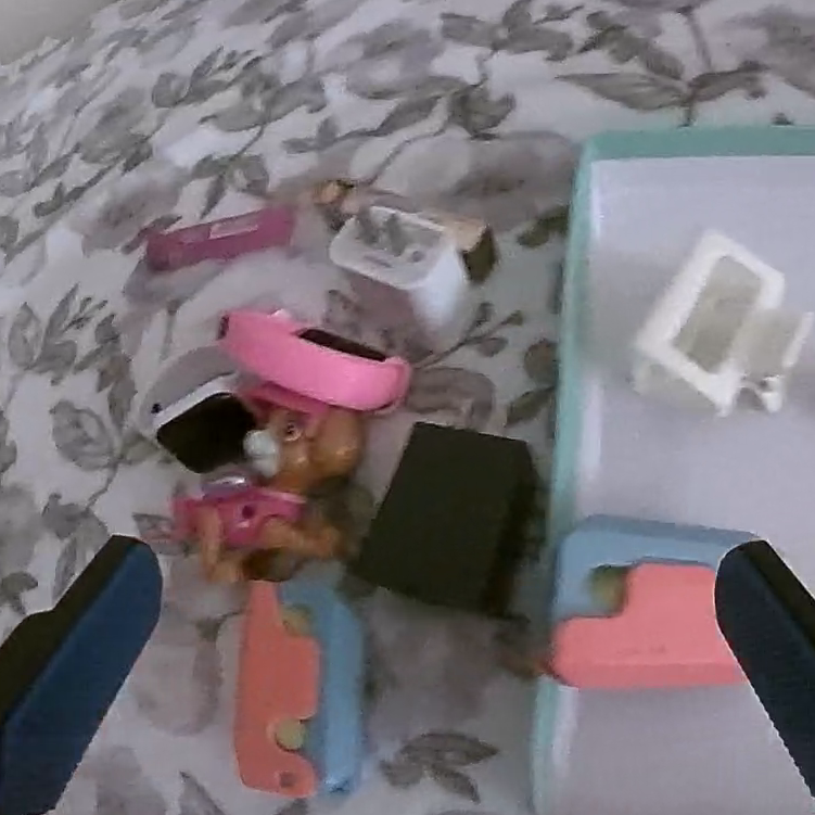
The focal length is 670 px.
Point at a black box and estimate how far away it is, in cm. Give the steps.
Pixel: (451, 519)
Edges: (423, 605), (479, 432)
Size in the image = √((479 - 423)² + (605 - 432)²) = 182 px
Real size ≈ 5.3 cm
Distance = focal length · real size / size in the image = 670 · 5.3 / 182 = 19.5 cm
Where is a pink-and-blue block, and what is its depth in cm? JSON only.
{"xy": [647, 608], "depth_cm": 14.6}
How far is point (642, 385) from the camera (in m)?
0.207
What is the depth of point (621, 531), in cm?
15.6
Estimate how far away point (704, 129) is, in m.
0.220
